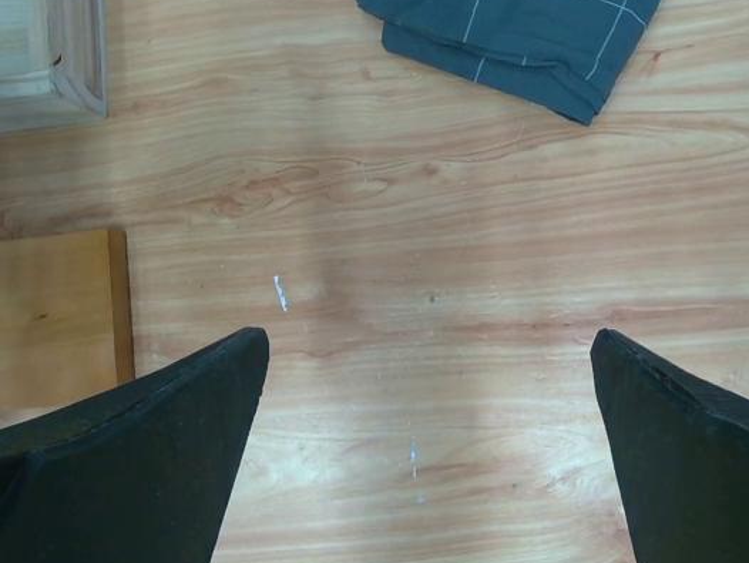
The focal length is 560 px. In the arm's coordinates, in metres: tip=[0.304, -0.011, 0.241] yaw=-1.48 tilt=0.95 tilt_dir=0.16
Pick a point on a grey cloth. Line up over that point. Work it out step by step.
Grey cloth: pixel (538, 19)
Where the gripper would land: (475, 329)
Offset right in the image ~ 0.043 m
Offset up in the image ~ 0.196 m
Image right, in the arm's axes = (cos(yaw), sin(yaw)) = (cos(-1.48), sin(-1.48)) = (0.091, -0.996)
Image up, in the arm's axes = (-sin(yaw), cos(yaw)) = (0.996, 0.091)
Move = offset right * image right + offset up * image up = 0.043 * (0.091, -0.996) + 0.196 * (0.996, 0.091) = (0.199, -0.025) m
Goal = tip + move = (0.304, -0.011) + (0.199, -0.025) = (0.503, -0.036) m
Distance to move = sqrt(0.199**2 + (-0.025)**2) = 0.201 m
Lined up already (within 0.02 m)? 0.201 >= 0.02, so no
